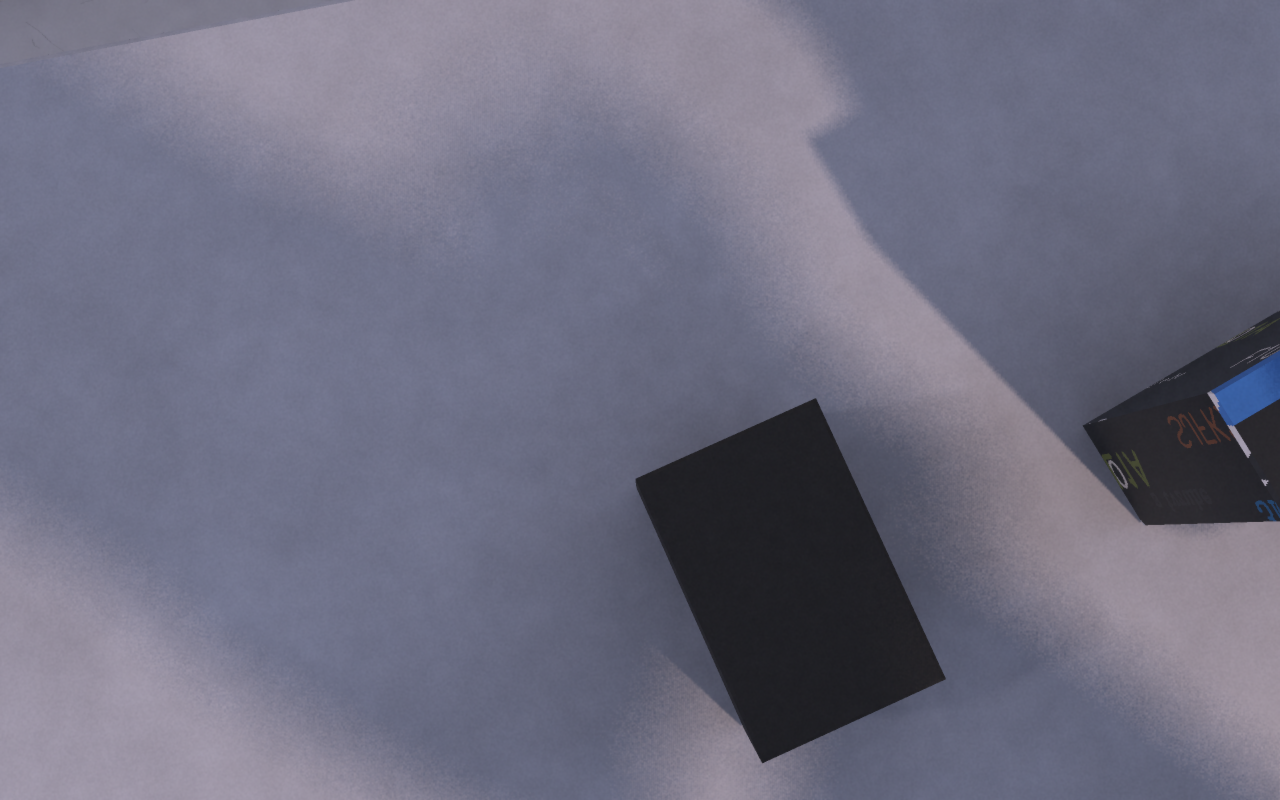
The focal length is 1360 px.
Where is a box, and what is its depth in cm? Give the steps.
Pixel: (788, 580)
Edge pixels: (723, 439), (852, 721)
Size in the image = √((852 − 723)² + (721 − 439)²) = 310 px
True size ≈ 6.2 cm
Distance from the camera = focal length × true size ÷ size in the image = 1360 × 6.2 ÷ 310 = 27.2 cm
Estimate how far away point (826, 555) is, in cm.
27.7
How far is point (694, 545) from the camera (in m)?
0.277
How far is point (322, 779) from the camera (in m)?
0.323
